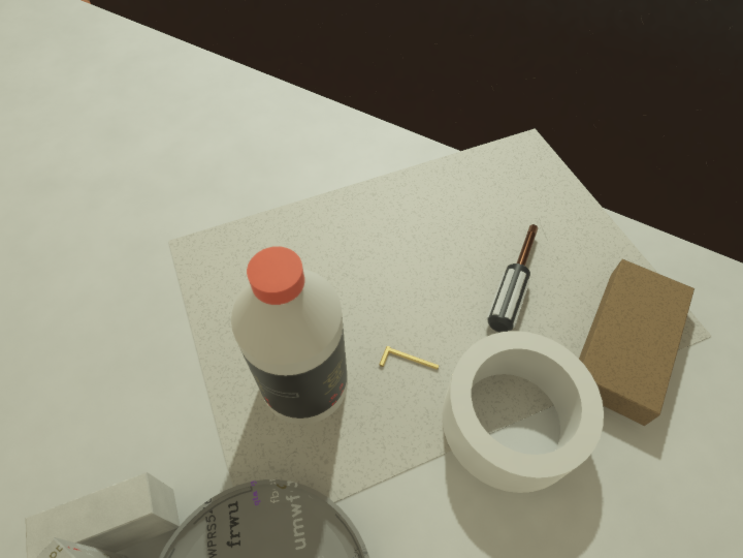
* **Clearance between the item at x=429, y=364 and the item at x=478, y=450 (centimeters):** 1.5
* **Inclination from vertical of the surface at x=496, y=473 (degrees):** 0
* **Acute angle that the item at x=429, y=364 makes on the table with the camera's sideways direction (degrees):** 21
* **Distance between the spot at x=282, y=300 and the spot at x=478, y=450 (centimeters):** 16.7
